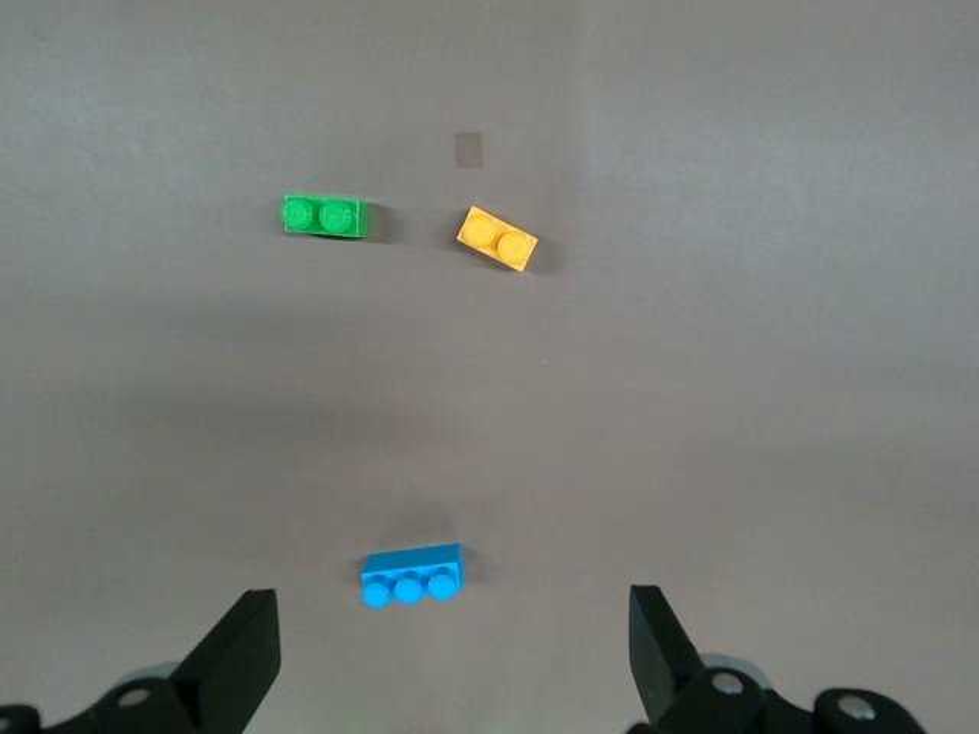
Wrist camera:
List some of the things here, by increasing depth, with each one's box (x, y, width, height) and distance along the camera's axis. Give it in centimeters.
1. green toy brick: [281, 194, 88, 45]; 48.5 cm
2. yellow toy brick: [457, 206, 81, 66]; 48.9 cm
3. blue toy brick: [361, 544, 104, 65]; 57.0 cm

